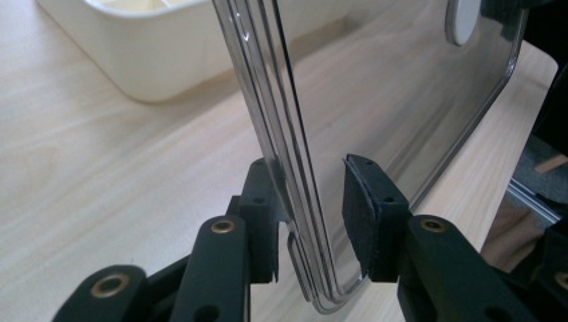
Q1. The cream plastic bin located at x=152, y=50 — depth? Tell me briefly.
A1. 17.8 cm, roughly.

